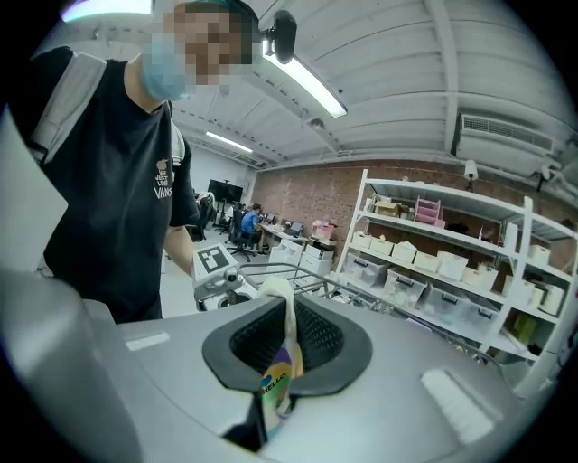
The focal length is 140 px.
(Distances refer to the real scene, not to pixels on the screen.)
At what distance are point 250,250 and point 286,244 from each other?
1.34 metres

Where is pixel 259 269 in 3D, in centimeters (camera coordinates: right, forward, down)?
(-61.0, 252.3, 78.5)

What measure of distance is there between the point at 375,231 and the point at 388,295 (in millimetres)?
1040

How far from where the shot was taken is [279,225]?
358.2cm

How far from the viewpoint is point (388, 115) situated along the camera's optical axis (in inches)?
51.45

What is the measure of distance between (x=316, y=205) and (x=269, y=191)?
2058 millimetres

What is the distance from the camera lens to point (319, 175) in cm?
294.7

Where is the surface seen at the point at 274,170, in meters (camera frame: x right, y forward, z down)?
(-0.584, 4.364, -1.961)

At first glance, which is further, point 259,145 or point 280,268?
point 259,145

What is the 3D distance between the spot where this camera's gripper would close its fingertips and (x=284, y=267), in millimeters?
2111

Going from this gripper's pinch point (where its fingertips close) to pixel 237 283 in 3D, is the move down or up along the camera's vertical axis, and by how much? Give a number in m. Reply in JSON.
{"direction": "down", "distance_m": 0.057}

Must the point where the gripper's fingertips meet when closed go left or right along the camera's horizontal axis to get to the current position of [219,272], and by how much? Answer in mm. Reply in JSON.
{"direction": "left", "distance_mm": 130}

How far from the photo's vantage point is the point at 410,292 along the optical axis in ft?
3.30

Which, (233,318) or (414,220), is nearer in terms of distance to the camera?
(233,318)

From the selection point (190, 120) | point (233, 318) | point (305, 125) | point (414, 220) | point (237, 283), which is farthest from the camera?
point (190, 120)

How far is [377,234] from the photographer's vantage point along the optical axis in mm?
1901

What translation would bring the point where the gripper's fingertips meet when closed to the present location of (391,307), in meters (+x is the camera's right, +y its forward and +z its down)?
(0.476, 0.400, 0.313)

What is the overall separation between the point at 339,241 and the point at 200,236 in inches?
96.21

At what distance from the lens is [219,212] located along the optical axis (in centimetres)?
454.5

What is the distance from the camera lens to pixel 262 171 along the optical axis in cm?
472.3

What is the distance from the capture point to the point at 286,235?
269.3 cm

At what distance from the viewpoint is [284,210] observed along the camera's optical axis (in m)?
3.69

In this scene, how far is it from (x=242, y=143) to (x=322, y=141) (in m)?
2.14

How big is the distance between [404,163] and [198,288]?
2689 mm

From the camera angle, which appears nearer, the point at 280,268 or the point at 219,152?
the point at 280,268

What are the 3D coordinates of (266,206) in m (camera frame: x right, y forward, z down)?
(-0.800, 4.366, -0.724)

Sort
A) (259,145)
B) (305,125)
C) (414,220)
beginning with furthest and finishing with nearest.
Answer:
1. (259,145)
2. (305,125)
3. (414,220)
